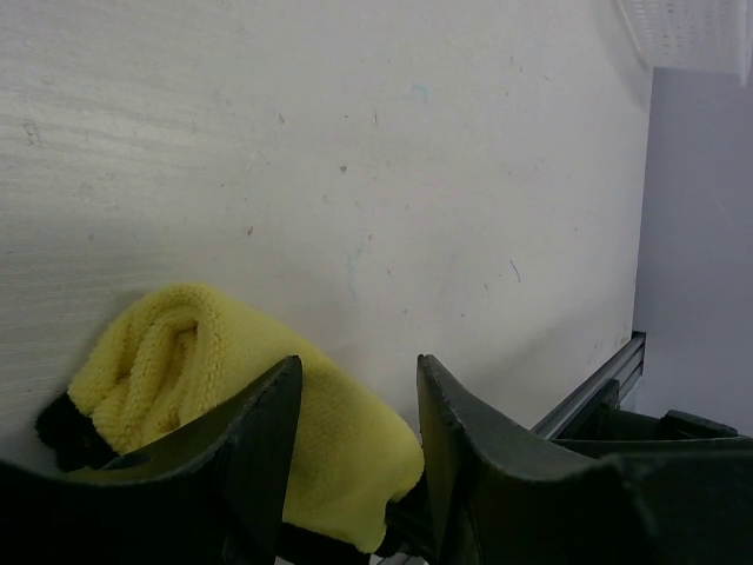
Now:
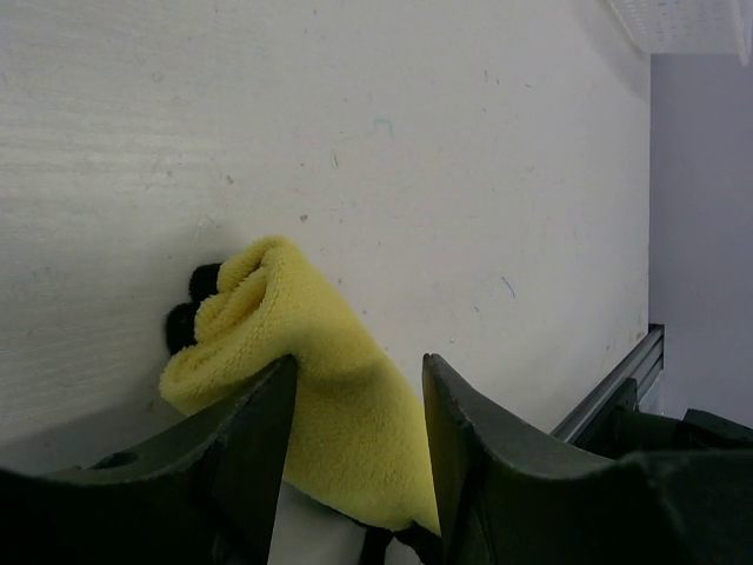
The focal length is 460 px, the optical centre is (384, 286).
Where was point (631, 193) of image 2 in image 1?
[627, 200]
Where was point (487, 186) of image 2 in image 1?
[504, 169]
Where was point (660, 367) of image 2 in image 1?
[640, 373]
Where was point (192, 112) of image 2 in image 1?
[253, 46]
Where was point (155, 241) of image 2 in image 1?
[211, 167]
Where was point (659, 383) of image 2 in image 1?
[638, 388]
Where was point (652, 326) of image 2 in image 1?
[635, 333]
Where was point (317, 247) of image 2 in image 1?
[352, 200]
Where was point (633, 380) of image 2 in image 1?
[616, 381]
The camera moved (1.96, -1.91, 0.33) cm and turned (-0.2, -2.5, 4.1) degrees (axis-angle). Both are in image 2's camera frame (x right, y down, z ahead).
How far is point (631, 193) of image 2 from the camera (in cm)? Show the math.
Same point in image 1: (627, 200)
Lens distortion: small
With the camera's turn undone = (627, 200) rotated by (0.2, 2.5, -4.1) degrees = (646, 178)
Disparity in x = 646 - 631 = 15 px
Pixels from centre = 646 - 384 = 262 px
Depth = (focal length * move right - pixels from centre * move ahead) / disparity = (460 * 1.96 - 262 * 0.33) / 15 = (901.6 - 86.46) / 15 = 815.14 / 15 = 54.3 cm
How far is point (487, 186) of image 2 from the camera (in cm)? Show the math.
Same point in image 1: (504, 169)
Lens distortion: small
With the camera's turn undone = (504, 169) rotated by (0.2, 2.5, -4.1) degrees = (517, 157)
Disparity in x = 517 - 487 = 30 px
Pixels from centre = 517 - 384 = 133 px
Depth = (focal length * move right - pixels from centre * move ahead) / disparity = (460 * 1.96 - 133 * 0.33) / 30 = (901.6 - 43.89) / 30 = 857.71 / 30 = 28.6 cm
